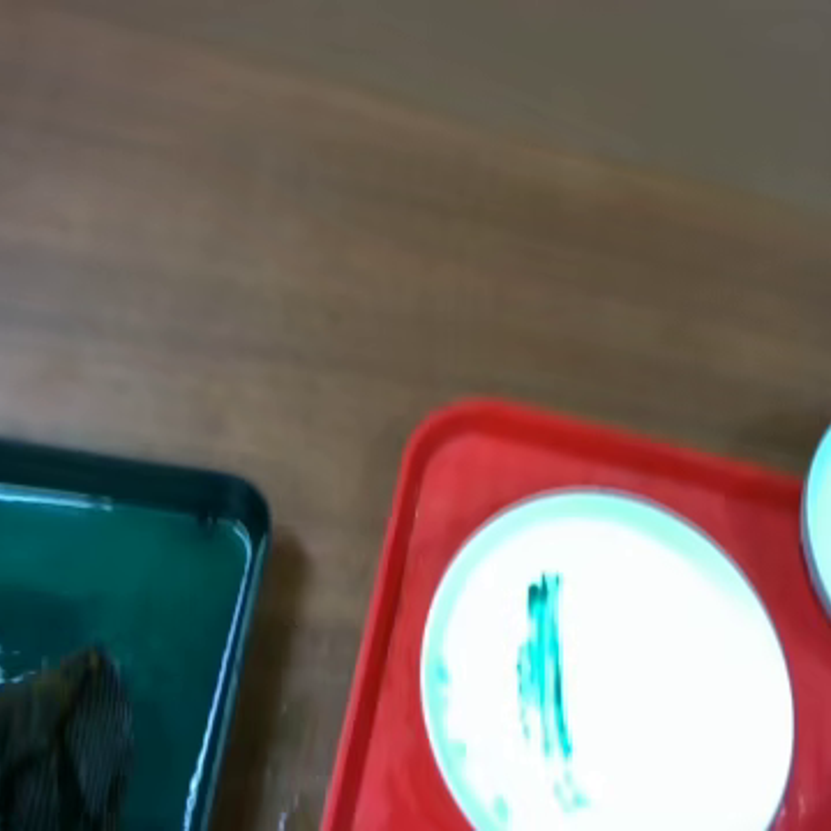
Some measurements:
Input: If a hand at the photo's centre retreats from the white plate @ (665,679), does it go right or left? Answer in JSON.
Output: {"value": "left"}
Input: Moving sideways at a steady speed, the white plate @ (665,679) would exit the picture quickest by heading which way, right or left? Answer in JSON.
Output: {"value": "right"}
